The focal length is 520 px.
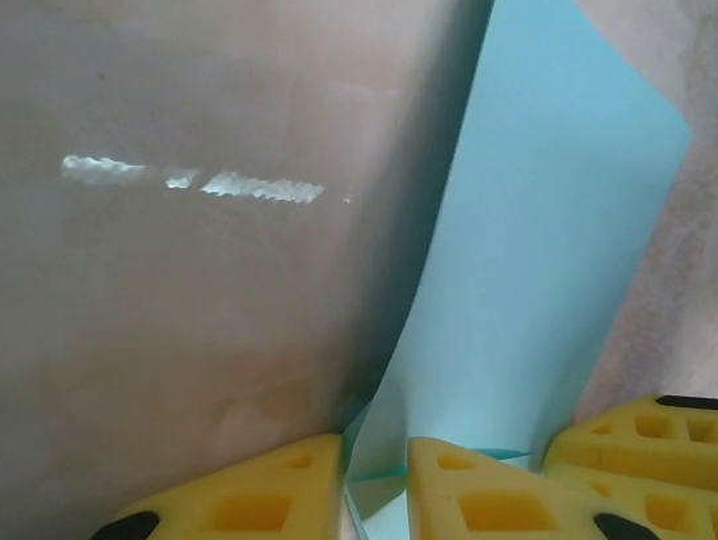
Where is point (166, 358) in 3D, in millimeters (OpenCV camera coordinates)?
(-26, 12, 70)

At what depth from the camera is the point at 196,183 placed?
0.07 m

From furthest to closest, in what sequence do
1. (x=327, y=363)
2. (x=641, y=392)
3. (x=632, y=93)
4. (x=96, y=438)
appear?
1. (x=641, y=392)
2. (x=632, y=93)
3. (x=327, y=363)
4. (x=96, y=438)

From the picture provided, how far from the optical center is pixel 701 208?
0.576ft

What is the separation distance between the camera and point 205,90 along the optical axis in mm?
63

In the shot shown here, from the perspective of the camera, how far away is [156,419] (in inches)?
2.80

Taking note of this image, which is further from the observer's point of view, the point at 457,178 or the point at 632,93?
the point at 632,93

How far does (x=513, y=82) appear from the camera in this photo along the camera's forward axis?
0.10 metres

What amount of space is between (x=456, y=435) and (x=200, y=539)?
0.07 meters

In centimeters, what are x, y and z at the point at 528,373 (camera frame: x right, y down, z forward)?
(4.2, 2.6, 12.7)

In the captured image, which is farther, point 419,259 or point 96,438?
point 419,259

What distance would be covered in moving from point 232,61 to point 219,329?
36mm

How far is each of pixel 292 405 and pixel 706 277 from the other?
0.19m

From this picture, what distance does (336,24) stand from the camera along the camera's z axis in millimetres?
72

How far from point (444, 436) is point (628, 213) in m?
0.08

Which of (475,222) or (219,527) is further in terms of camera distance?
(475,222)

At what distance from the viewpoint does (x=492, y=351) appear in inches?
4.46

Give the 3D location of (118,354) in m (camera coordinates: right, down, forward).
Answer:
(-0.030, 0.011, 0.066)

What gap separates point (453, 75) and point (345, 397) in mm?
59

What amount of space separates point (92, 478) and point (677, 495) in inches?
4.21

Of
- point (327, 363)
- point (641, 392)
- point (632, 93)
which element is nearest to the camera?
point (327, 363)

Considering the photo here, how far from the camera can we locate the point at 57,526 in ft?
0.22

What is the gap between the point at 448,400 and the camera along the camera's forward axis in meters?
0.11
